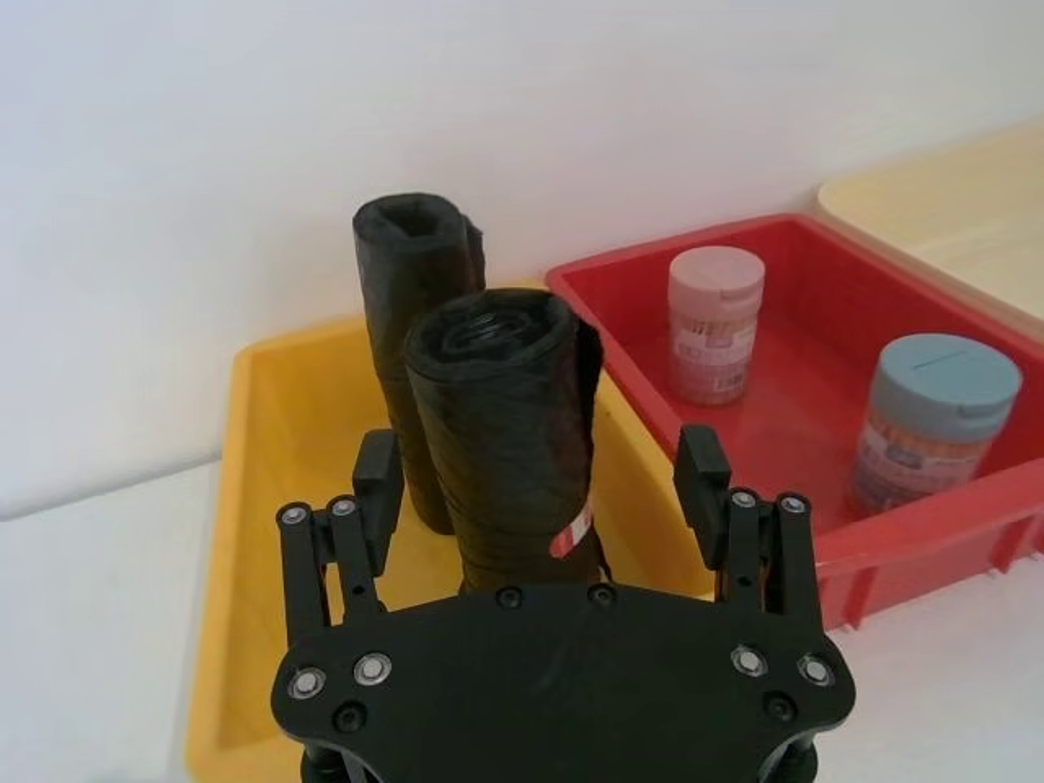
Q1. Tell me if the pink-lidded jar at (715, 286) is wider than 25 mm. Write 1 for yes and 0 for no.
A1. 1

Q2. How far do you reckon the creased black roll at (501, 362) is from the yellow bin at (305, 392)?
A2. Around 228 mm.

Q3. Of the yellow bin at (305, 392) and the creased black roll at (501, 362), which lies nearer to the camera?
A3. The creased black roll.

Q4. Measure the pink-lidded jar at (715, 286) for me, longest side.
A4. Around 93 mm.

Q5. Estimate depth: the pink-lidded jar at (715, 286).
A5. Around 346 mm.

